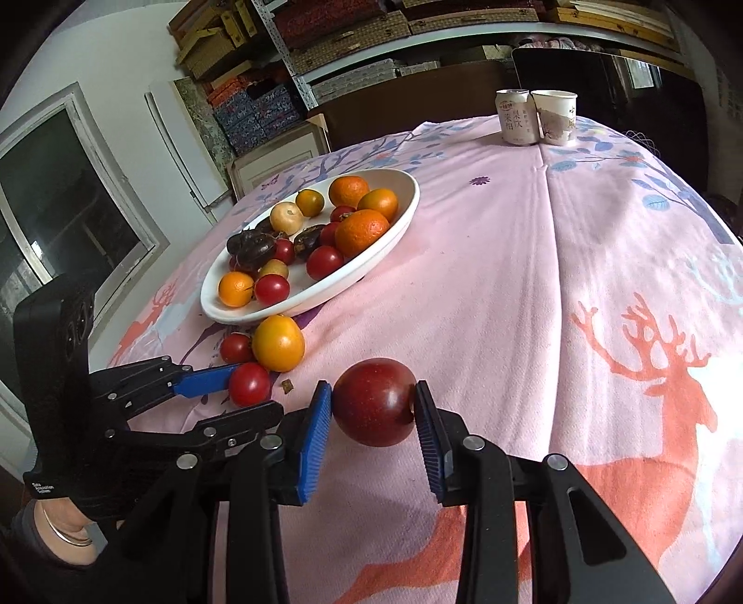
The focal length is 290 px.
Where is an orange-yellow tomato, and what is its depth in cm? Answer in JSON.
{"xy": [278, 342], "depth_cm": 18.3}
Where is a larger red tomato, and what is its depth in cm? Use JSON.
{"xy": [249, 382], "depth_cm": 17.5}
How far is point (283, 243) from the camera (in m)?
0.28
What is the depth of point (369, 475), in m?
0.13
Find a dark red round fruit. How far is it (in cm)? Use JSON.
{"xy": [374, 401], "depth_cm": 11.2}
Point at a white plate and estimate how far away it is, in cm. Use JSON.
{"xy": [402, 222], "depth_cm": 20.8}
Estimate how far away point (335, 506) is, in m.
0.12
